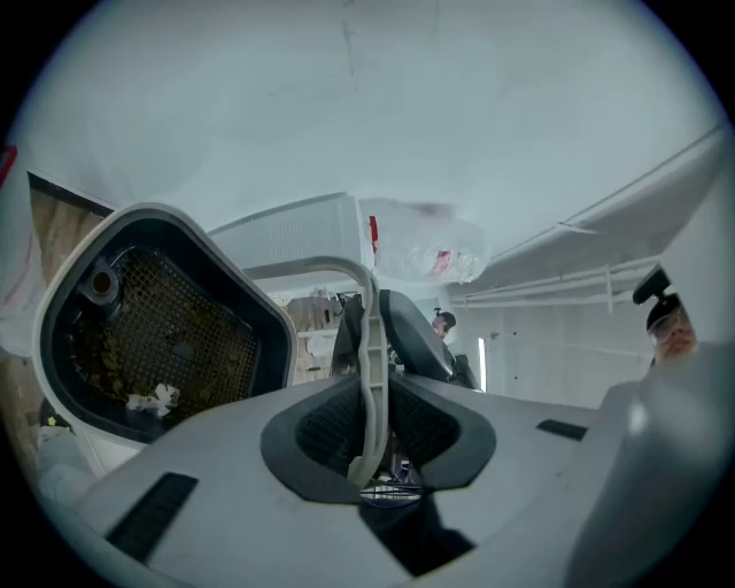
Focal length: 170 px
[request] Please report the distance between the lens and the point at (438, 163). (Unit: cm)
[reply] 39.7 cm
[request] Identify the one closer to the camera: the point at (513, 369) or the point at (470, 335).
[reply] The point at (513, 369)
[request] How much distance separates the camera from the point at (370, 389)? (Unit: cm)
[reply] 9.6 cm
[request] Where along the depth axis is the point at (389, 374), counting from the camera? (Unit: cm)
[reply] 10.1 cm
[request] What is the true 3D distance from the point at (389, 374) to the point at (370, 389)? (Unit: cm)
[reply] 1.5 cm
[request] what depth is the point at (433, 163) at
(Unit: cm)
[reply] 39.8 cm
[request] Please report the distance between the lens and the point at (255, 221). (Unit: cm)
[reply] 55.0 cm
